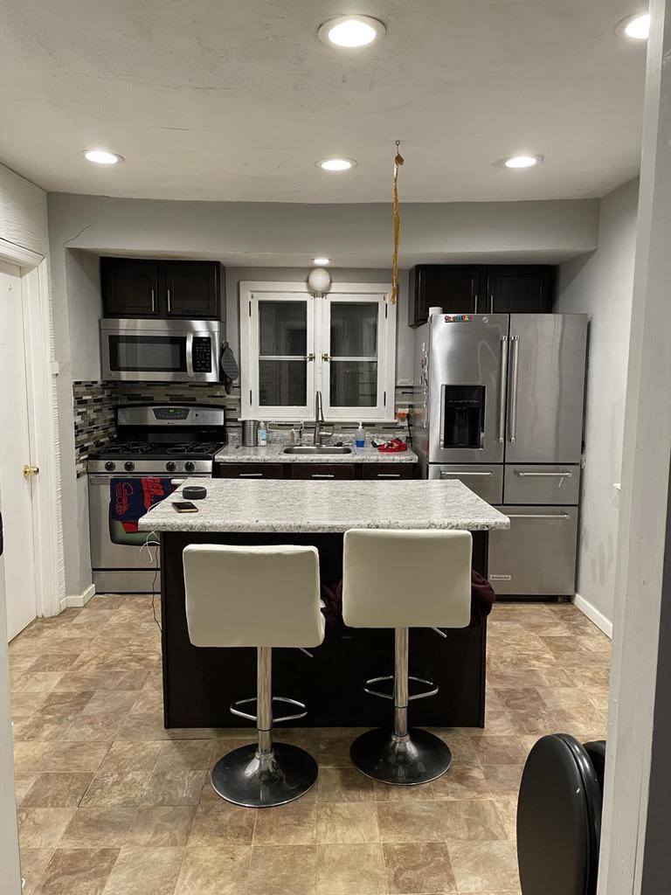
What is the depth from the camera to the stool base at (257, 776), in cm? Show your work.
Opposite edges: (210, 776), (317, 775)
Real span across the line of sight ≈ 38.5 cm
Apparent span = sqrt((317 - 210)^2 + (776 - 775)^2) = 107 px
Focal length ≈ 670 px
Depth = focal length * real span / apparent span = 670 * 38.5 / 107 = 241.1 cm
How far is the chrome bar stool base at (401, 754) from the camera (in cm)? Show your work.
Opposite edges: (350, 757), (451, 757)
Real span across the line of sight ≈ 38.5 cm
Apparent span = 451 - 350 = 101 px
Depth = focal length * real span / apparent span = 670 * 38.5 / 101 = 255.4 cm
